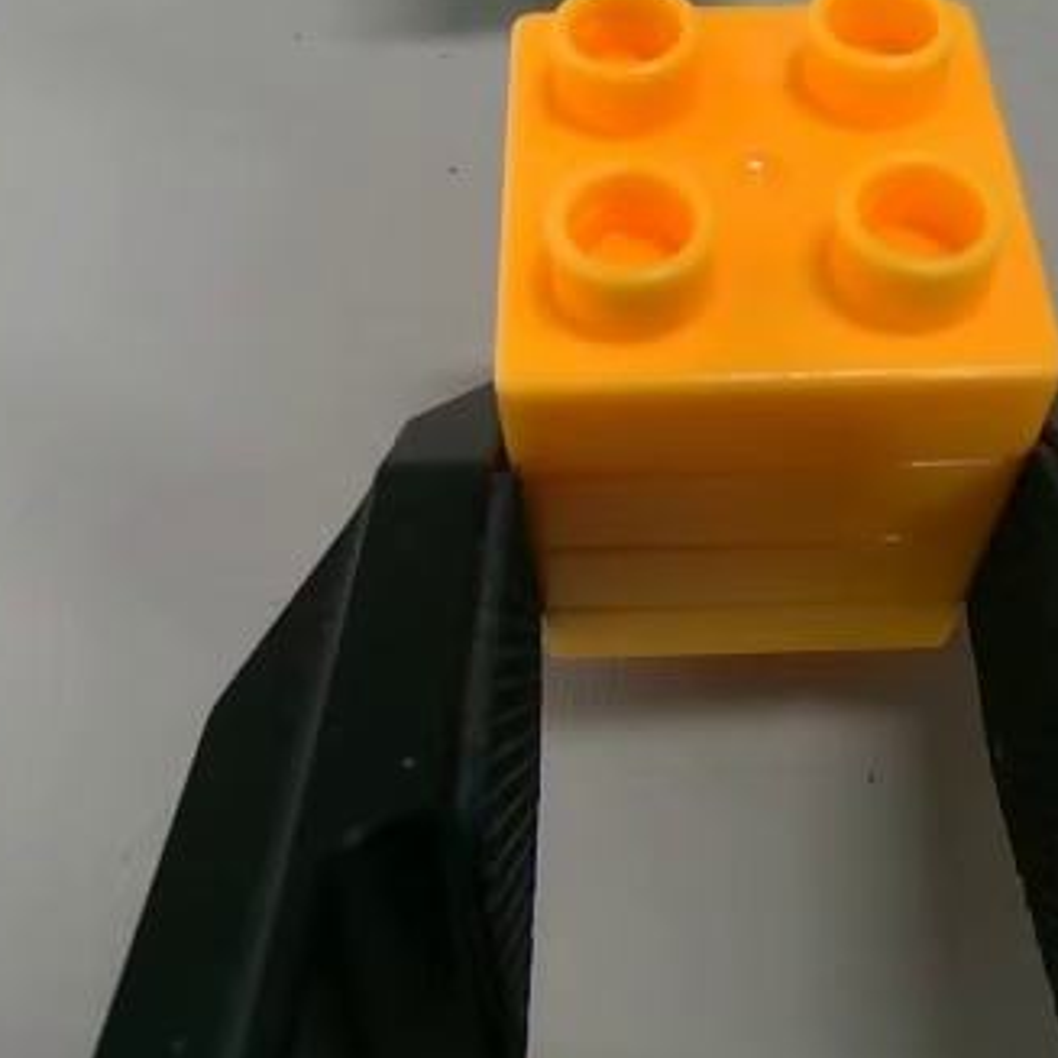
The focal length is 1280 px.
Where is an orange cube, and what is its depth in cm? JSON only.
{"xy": [774, 315], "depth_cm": 7.6}
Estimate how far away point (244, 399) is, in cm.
12.8
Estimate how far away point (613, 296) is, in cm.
7.3
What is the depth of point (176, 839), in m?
0.06
